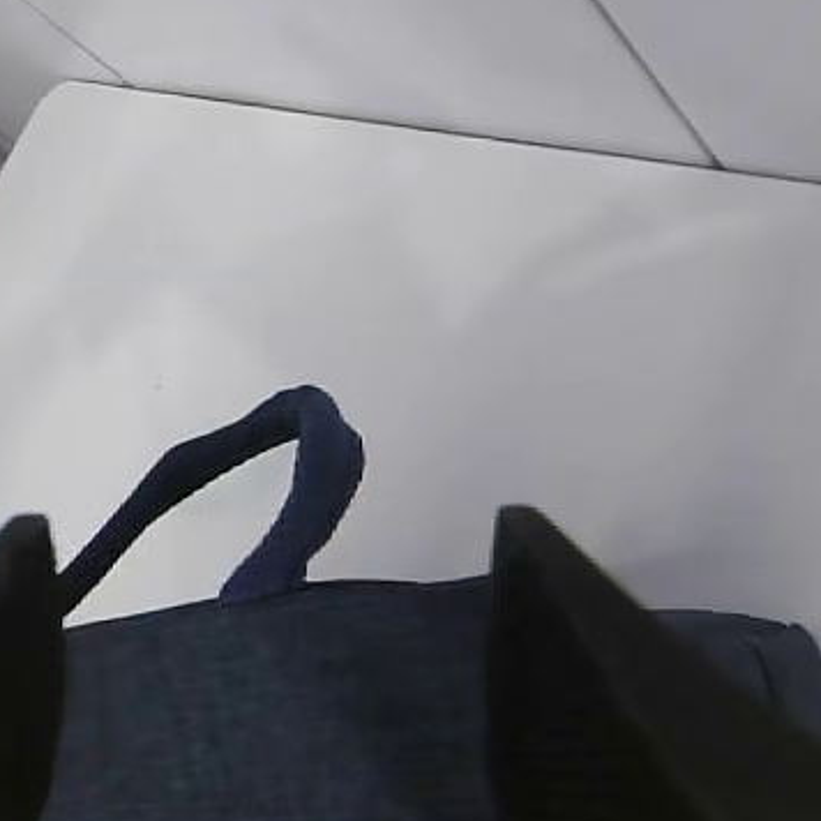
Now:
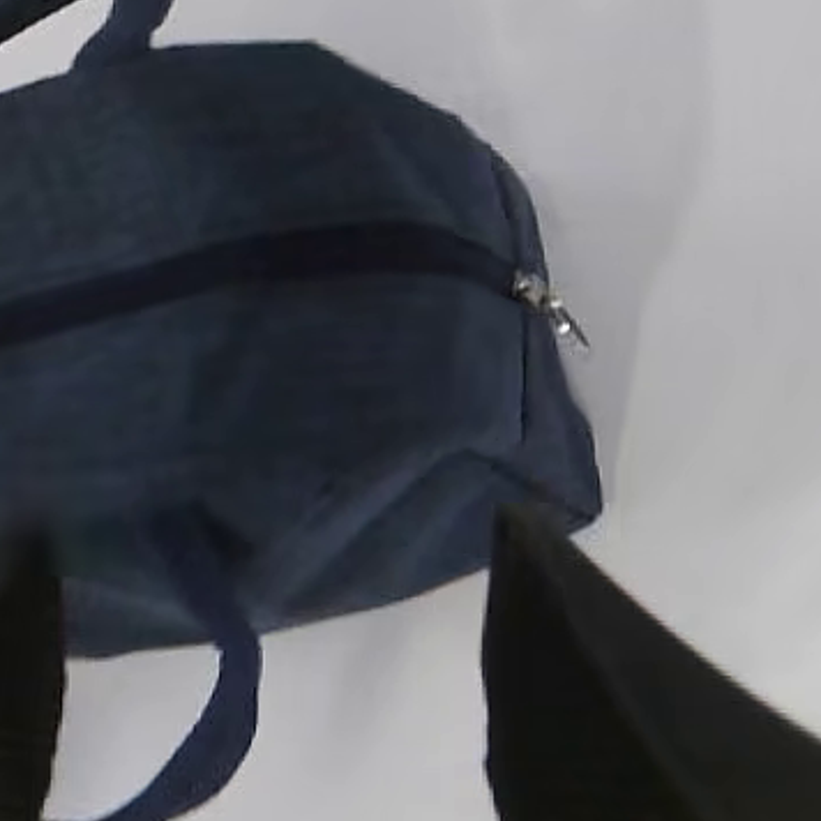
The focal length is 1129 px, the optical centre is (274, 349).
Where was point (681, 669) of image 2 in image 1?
on the gripper
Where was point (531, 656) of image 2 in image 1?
on the gripper
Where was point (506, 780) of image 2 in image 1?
on the gripper
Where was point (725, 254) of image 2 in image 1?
out of view
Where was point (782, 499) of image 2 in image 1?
out of view
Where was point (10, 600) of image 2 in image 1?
on the gripper
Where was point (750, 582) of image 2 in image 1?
out of view
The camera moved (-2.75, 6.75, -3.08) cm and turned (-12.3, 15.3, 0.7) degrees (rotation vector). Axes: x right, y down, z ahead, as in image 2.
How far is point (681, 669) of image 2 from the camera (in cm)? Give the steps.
Match in image 1: it moves with the camera, so can't triangulate
Estimated depth ~ 8.6 cm
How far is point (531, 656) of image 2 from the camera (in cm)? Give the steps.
Match in image 1: it moves with the camera, so can't triangulate
Estimated depth ~ 9.8 cm
